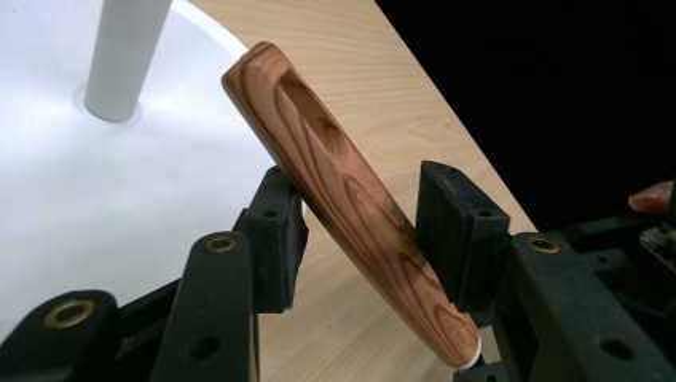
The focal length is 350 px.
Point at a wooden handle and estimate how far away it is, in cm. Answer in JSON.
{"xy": [316, 155], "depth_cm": 8.8}
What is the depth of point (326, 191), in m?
0.089
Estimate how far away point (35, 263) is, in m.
0.110
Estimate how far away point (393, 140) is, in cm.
31.4
